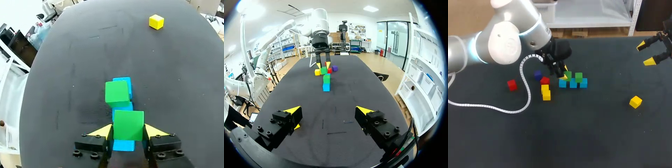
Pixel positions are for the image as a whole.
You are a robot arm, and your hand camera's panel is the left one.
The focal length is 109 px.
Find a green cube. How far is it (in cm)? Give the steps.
Pixel: (129, 122)
Edge pixels: (112, 125), (143, 126)
Size in pixels = sqrt((143 - 112)^2 + (126 - 125)^2) = 31 px
Actual size: about 3.1 cm
Distance from the camera = focal length * actual size / size in pixels = 109 * 3.1 / 31 = 10.9 cm
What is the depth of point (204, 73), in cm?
20.3
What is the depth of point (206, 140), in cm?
14.5
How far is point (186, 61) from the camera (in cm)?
22.1
